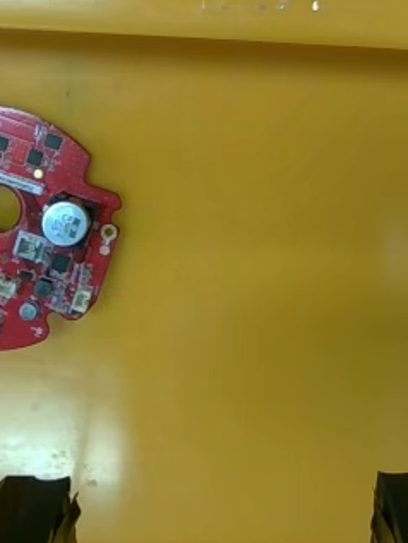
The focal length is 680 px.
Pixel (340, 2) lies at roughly 17 cm from the camera.
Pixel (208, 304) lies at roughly 27 cm from the camera.
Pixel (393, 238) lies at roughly 26 cm from the camera.
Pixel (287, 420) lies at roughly 29 cm from the camera.
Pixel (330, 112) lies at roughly 24 cm from the camera.
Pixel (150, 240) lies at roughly 26 cm from the camera.
